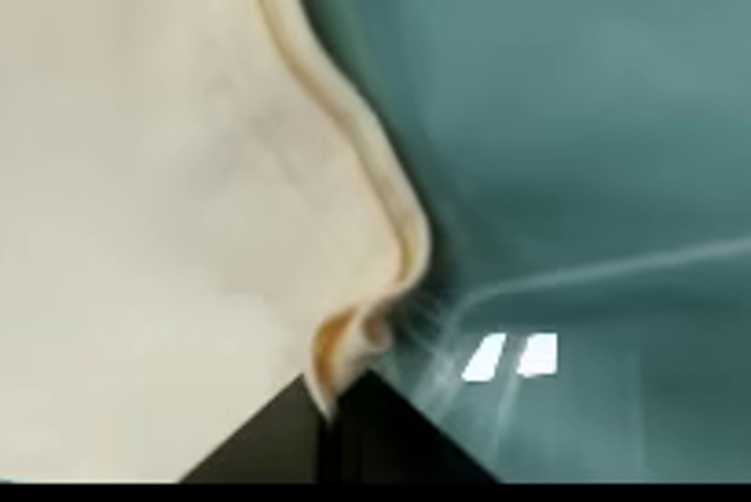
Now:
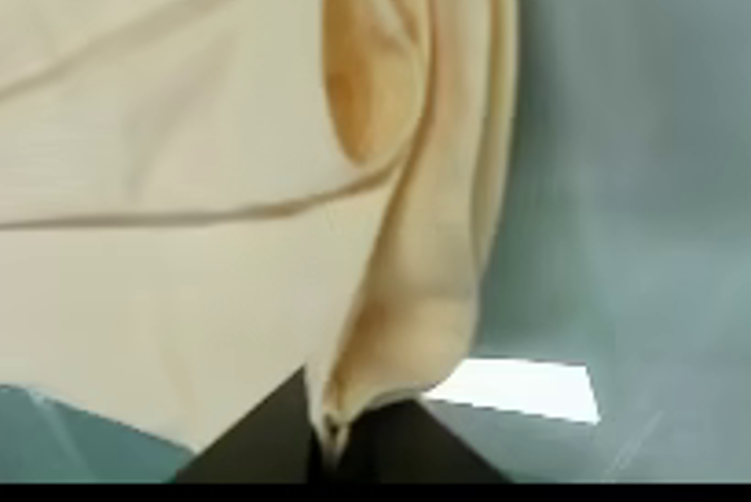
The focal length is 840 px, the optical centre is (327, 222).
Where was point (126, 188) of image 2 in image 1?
out of view
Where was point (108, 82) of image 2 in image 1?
out of view
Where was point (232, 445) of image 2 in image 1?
on the gripper
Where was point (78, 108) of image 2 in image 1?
out of view
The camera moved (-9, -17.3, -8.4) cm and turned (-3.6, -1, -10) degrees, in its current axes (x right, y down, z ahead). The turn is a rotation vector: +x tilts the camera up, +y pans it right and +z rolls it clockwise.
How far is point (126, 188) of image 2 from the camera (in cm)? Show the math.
Match in image 1: out of view, so can't triangulate
Depth ≈ 24.5 cm
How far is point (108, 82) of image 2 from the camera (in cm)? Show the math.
Match in image 1: out of view, so can't triangulate
Depth ≈ 23.1 cm
